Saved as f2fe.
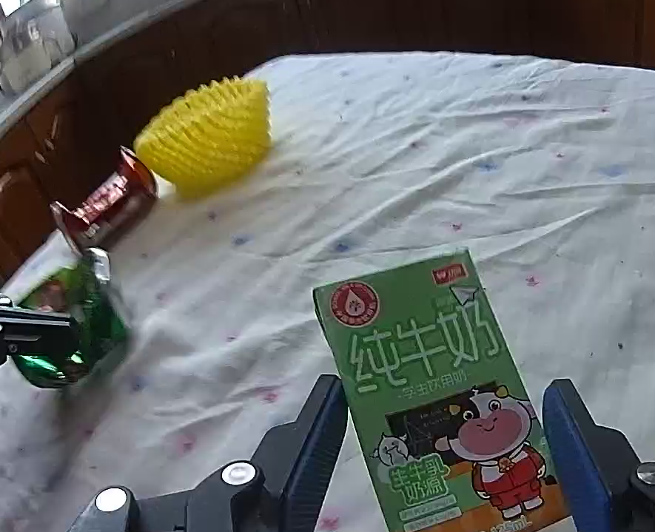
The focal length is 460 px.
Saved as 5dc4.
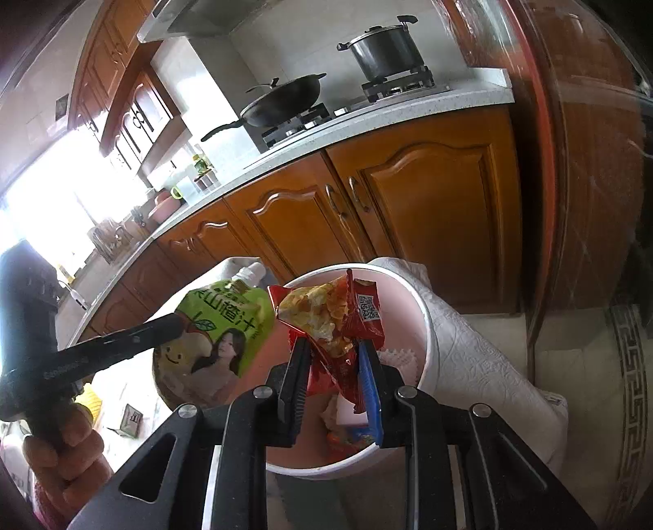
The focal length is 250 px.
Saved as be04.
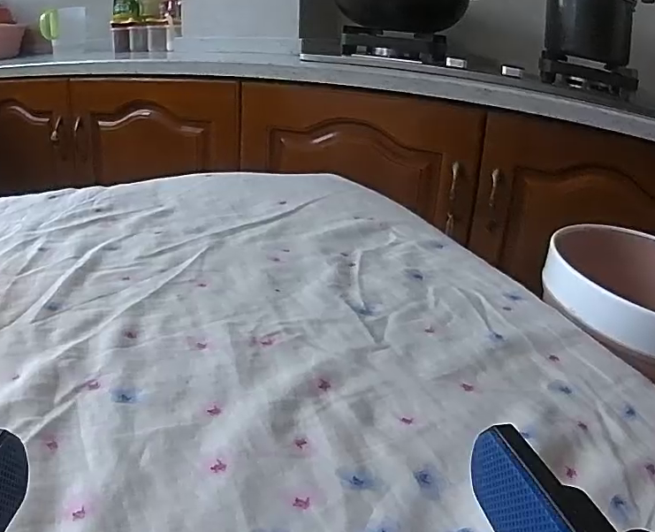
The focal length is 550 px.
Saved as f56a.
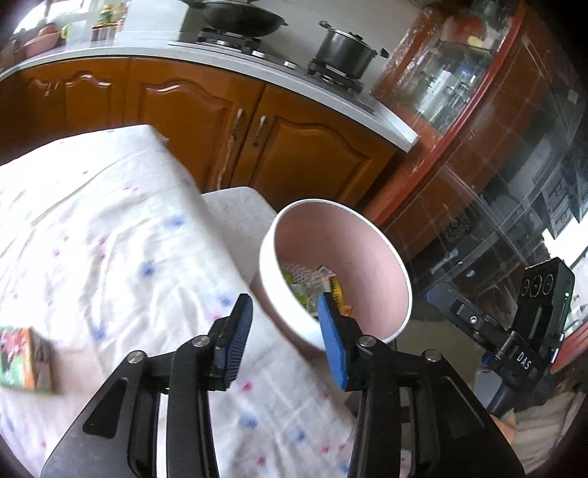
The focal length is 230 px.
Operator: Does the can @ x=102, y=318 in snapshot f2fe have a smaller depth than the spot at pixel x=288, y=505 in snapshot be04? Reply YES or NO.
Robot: NO
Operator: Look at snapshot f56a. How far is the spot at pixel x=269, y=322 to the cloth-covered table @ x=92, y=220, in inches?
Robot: 8.2 inches
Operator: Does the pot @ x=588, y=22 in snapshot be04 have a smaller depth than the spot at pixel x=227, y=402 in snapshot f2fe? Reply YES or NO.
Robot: NO
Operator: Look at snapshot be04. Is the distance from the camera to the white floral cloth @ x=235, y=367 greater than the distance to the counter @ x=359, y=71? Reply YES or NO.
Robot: NO
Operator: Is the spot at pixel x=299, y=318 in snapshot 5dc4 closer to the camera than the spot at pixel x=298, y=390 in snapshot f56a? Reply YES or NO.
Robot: YES
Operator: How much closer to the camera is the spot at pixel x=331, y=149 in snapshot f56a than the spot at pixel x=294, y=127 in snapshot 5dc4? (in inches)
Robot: 5.4 inches
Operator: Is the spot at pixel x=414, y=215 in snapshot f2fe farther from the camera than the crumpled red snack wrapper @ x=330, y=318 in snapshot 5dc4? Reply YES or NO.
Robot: YES
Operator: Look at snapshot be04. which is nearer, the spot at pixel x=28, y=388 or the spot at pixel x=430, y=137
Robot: The spot at pixel x=28, y=388
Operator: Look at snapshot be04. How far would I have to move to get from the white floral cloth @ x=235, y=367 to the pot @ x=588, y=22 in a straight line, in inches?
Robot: 40.7 inches
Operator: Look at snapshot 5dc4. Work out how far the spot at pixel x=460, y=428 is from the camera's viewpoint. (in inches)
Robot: 2.5 inches
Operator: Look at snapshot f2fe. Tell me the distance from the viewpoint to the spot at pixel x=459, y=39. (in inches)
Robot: 48.1 inches
